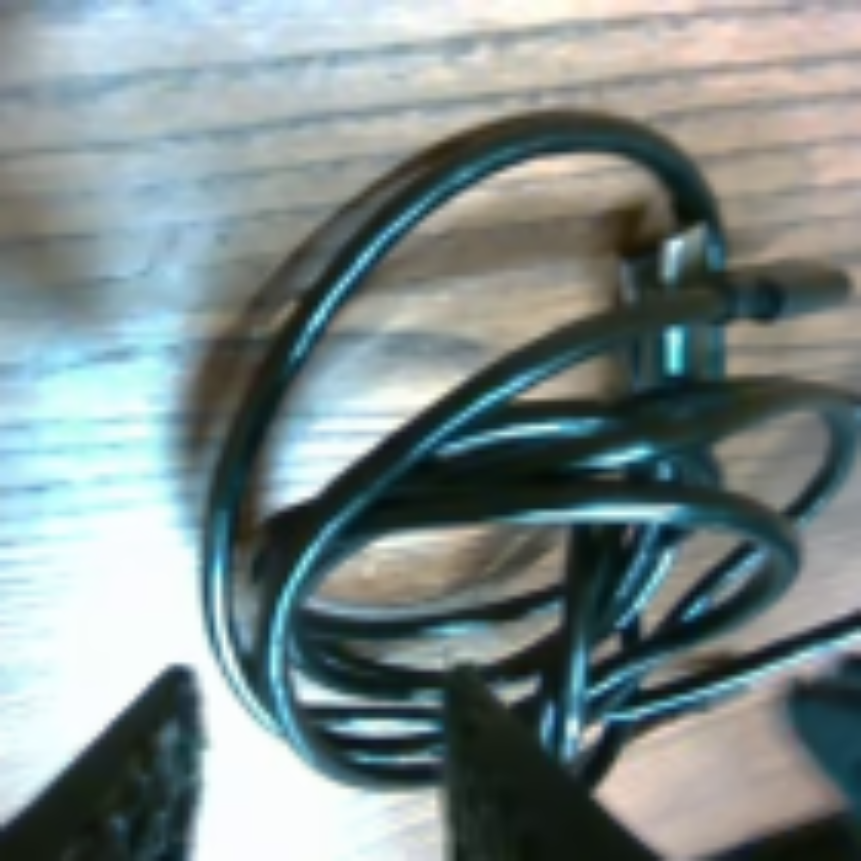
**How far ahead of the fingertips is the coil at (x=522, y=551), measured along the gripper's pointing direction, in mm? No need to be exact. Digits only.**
68

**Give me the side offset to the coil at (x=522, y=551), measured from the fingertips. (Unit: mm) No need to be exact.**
right 42

